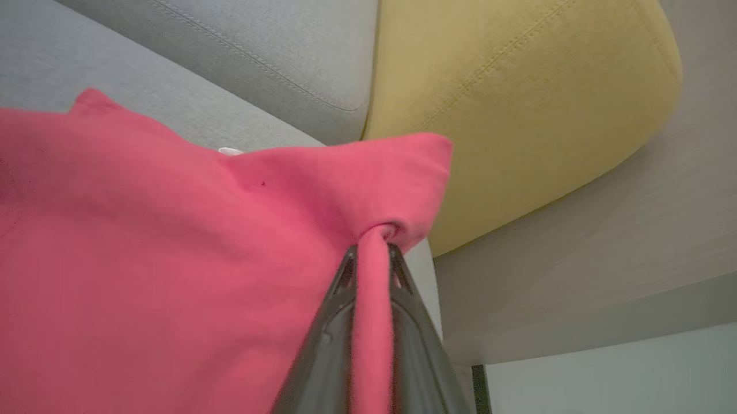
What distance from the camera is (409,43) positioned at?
504mm

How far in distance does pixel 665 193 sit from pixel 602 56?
238 mm

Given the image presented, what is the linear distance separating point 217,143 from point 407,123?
0.280 m

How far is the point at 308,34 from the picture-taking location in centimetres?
42.6

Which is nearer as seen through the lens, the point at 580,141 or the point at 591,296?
the point at 580,141

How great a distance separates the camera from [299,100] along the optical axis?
40.6 cm

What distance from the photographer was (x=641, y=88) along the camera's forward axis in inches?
12.73

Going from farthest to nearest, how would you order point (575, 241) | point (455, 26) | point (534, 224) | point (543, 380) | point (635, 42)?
point (543, 380), point (534, 224), point (575, 241), point (455, 26), point (635, 42)

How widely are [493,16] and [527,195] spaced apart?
10.49 inches

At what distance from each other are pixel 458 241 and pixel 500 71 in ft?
1.115

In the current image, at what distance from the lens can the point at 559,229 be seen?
48.8cm

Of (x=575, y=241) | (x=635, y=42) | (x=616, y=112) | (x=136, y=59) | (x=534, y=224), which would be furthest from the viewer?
(x=534, y=224)

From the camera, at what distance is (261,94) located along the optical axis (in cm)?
38.6

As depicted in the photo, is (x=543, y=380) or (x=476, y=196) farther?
(x=543, y=380)

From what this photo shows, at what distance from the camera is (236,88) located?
1.227 ft

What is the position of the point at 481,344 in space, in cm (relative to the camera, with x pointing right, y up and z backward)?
(23.1, -23.7, -58.2)

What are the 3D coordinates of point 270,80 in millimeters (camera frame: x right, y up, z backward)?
(-134, 204, -382)

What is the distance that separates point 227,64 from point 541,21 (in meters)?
0.375

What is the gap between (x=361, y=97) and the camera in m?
0.476

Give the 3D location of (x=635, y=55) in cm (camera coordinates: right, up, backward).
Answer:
(29.7, 19.5, -29.9)

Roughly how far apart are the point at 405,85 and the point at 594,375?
25.84 inches

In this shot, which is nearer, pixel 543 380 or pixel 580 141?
pixel 580 141

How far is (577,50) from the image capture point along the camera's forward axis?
0.297m
